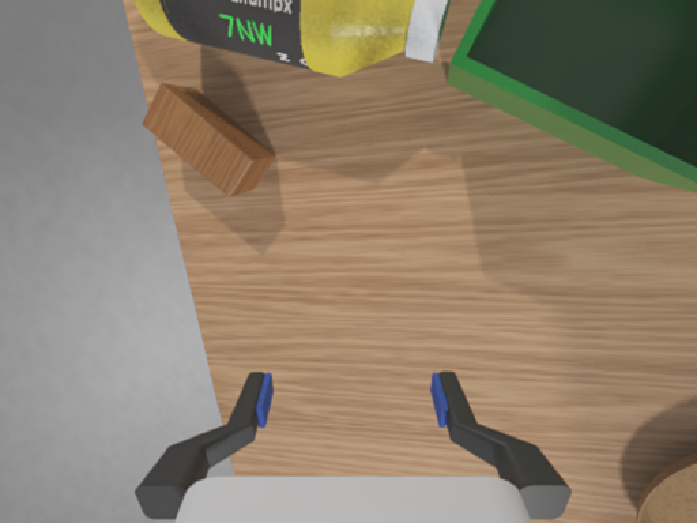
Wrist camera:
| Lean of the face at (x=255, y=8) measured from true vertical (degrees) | 64 |
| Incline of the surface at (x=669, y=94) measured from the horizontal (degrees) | 0 |
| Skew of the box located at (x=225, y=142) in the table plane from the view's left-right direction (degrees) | 38 |
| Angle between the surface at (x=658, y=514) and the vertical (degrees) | 89 |
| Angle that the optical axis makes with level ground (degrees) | 67 |
